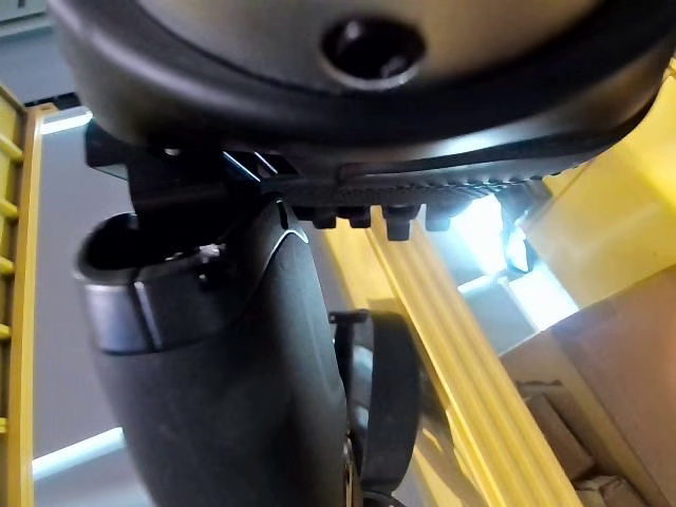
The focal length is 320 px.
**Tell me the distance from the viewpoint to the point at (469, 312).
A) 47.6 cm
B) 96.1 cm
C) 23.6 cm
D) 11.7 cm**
C

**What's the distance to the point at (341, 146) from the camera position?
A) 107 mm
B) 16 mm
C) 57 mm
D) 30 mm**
C

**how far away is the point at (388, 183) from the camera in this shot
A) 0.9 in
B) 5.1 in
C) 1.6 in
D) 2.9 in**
D

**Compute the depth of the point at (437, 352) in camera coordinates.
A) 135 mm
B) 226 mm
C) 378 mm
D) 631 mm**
B

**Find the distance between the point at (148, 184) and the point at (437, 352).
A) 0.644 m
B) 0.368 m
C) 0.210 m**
C

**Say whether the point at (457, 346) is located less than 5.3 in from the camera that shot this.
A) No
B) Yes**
A

